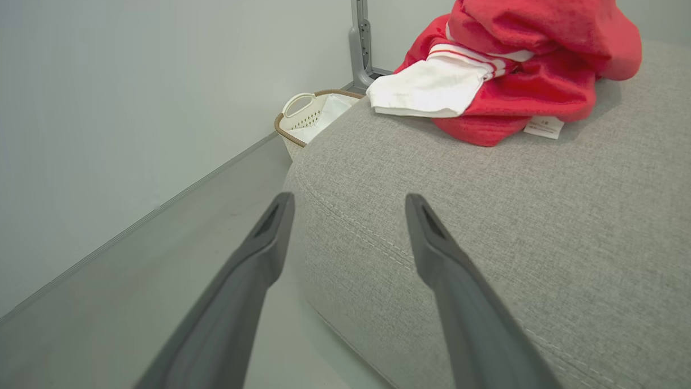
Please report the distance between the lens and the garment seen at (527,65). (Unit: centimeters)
About 20 cm
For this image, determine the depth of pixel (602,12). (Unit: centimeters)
About 17 cm
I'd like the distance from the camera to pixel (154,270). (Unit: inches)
About 20 in
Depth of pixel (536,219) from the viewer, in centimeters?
About 18 cm
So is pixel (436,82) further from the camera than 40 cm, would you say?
Nope
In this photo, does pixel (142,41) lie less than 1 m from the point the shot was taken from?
Yep
